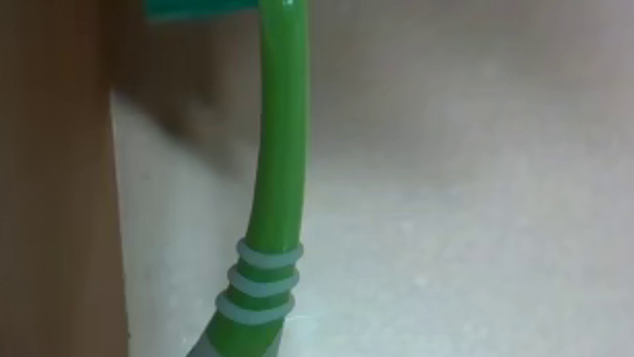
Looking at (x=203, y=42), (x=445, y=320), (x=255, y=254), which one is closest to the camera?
(x=255, y=254)

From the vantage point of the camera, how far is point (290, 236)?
0.082 metres

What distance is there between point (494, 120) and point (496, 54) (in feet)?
0.043

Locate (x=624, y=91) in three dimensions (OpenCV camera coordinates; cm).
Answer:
(6.1, -1.7, 14.8)

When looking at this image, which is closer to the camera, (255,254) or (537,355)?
(255,254)

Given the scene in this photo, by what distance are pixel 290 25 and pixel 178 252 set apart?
3.08 inches

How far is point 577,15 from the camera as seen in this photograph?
0.467 feet

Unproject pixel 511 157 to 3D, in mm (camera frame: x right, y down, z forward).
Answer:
(39, -4, 148)

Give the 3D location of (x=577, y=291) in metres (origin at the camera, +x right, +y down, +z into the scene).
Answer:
(0.057, 0.026, 0.159)

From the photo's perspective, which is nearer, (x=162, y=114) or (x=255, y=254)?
(x=255, y=254)

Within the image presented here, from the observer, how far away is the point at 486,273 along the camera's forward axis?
0.154 metres

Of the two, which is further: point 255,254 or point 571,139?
point 571,139

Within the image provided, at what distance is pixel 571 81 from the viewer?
146 mm

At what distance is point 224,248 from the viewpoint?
0.479 feet

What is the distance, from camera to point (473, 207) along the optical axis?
5.90 inches

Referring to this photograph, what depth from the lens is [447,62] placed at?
0.463 ft

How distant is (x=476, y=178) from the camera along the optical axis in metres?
0.148

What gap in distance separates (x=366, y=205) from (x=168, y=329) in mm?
53

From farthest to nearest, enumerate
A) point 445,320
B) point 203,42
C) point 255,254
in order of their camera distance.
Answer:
point 445,320
point 203,42
point 255,254

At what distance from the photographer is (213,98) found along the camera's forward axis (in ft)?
0.449

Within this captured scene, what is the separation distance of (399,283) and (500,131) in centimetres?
3.9

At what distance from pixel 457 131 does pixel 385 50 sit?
0.023m

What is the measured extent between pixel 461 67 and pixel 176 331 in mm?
83
